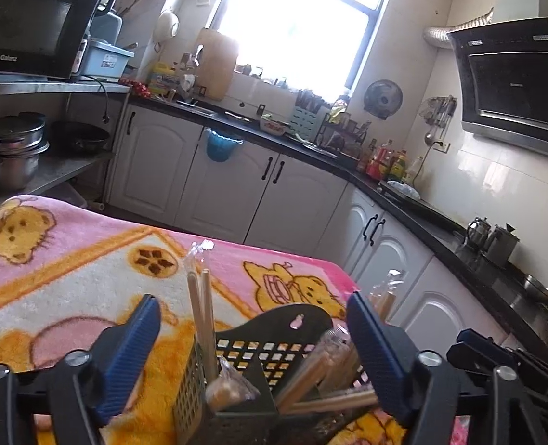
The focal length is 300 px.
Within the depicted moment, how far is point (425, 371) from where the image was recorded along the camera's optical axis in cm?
6.5

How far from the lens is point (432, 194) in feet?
5.501

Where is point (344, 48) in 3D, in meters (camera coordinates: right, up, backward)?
(0.555, 1.299, -1.921)

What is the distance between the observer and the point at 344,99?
1970mm

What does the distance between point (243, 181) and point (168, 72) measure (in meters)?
0.902

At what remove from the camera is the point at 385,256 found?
110.8 centimetres

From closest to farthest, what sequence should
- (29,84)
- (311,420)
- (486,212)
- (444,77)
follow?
1. (311,420)
2. (29,84)
3. (486,212)
4. (444,77)

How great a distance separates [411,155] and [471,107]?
2.226ft

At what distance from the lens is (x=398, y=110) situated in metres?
1.989

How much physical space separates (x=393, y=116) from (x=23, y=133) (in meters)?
2.203

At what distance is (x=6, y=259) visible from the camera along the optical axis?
0.992 ft

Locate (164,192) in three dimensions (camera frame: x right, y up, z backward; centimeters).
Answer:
(-58.8, 16.5, -152.2)

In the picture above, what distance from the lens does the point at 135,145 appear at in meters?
1.400

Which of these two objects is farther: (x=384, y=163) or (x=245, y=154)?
(x=384, y=163)

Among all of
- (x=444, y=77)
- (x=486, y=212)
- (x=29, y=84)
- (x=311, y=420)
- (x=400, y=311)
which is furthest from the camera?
(x=444, y=77)

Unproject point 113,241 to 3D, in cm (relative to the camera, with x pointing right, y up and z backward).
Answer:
(-28.8, -3.3, -47.9)

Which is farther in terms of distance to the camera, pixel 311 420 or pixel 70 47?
pixel 70 47

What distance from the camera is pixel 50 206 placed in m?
0.451

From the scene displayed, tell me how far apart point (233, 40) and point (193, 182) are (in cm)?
106.8

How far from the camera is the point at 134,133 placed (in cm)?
137.5

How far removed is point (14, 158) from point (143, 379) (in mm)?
767

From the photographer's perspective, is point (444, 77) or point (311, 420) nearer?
point (311, 420)

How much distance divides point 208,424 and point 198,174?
1.423 meters
